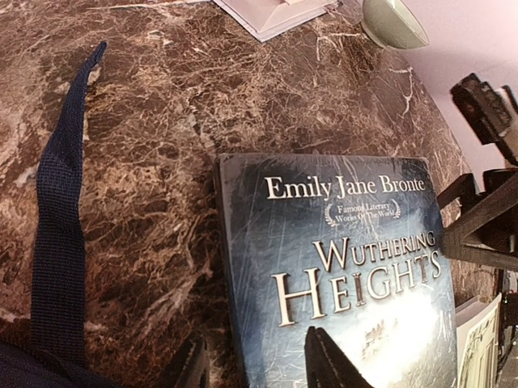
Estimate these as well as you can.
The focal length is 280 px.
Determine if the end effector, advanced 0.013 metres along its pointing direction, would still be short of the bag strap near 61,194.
Yes

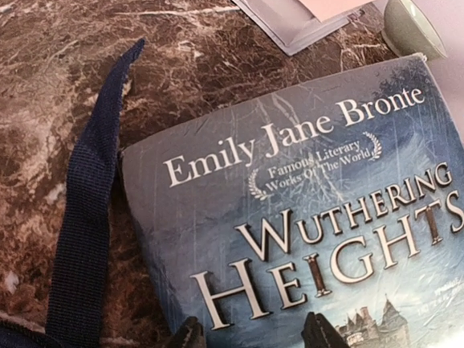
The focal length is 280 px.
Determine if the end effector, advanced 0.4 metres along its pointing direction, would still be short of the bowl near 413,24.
No

